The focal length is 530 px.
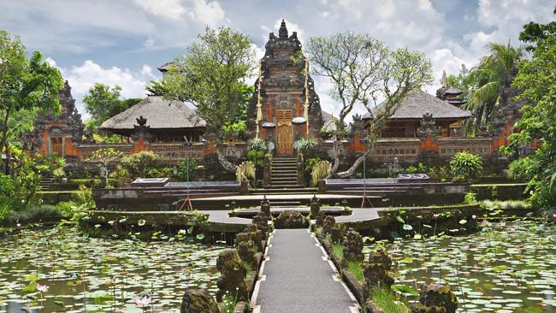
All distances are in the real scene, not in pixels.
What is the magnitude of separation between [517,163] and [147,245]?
14671 mm

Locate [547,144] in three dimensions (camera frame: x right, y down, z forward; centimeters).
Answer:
(969, -45, 1920)

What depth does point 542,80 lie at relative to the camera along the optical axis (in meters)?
18.5

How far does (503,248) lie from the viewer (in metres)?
12.6

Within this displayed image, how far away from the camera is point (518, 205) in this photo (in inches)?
840

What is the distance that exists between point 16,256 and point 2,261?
736mm

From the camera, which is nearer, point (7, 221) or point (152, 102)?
point (7, 221)

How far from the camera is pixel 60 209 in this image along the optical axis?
2261 centimetres

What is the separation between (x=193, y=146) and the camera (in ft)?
101

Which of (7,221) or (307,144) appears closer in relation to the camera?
(7,221)

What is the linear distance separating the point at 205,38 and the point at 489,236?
19.3 metres

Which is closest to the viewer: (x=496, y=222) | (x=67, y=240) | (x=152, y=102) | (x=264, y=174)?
(x=67, y=240)

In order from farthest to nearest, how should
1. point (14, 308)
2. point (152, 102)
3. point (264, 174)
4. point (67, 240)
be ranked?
point (152, 102)
point (264, 174)
point (67, 240)
point (14, 308)

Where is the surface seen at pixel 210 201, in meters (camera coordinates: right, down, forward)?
(-2.59, 1.73, 20.64)

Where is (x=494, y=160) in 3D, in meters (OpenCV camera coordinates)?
(12.19, 0.22, 30.05)

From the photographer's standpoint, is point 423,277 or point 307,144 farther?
point 307,144

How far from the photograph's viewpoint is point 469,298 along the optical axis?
8.07 metres

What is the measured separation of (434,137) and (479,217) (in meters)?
13.0

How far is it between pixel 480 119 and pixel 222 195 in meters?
27.2

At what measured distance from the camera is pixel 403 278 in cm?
956

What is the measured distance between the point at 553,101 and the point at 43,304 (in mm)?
16927

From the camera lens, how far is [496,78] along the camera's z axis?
39281 millimetres

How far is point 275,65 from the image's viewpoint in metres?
34.1
